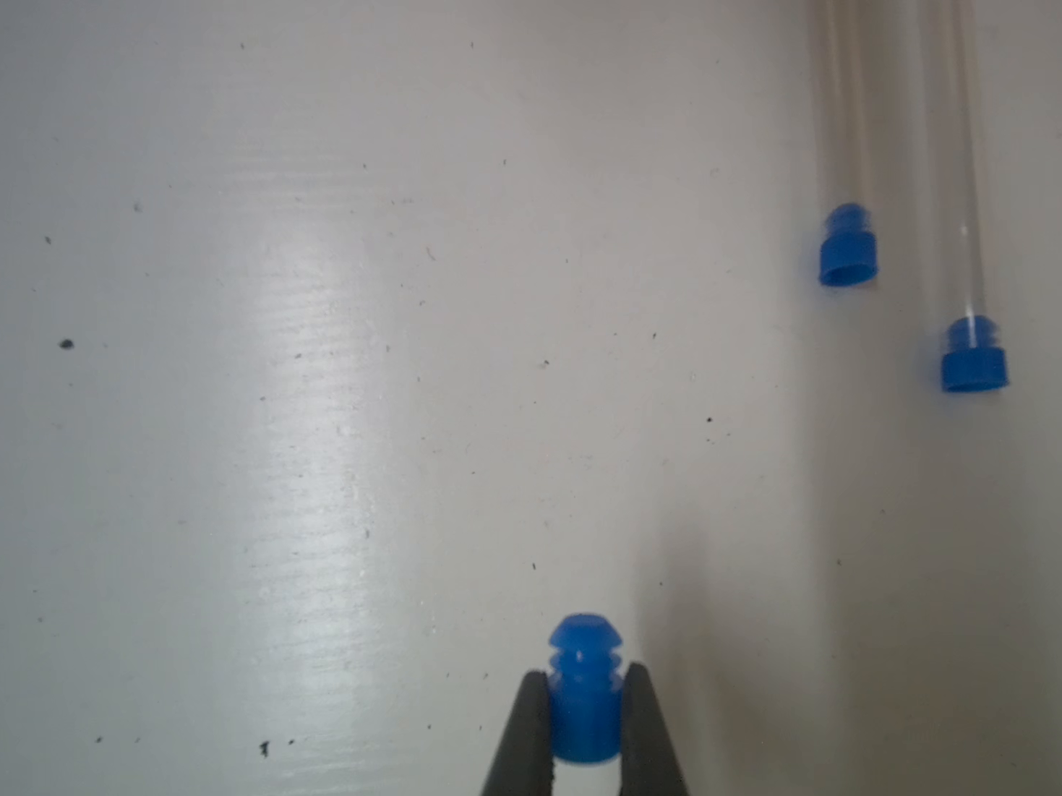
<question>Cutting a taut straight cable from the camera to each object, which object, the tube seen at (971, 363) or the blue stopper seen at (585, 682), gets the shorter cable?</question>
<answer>the blue stopper</answer>
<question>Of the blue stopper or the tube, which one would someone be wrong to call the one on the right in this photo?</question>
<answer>the blue stopper</answer>
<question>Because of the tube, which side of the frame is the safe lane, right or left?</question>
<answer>left</answer>
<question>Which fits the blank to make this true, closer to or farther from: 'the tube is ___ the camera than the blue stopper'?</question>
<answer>farther from</answer>
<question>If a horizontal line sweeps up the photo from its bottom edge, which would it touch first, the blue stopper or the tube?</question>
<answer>the blue stopper</answer>
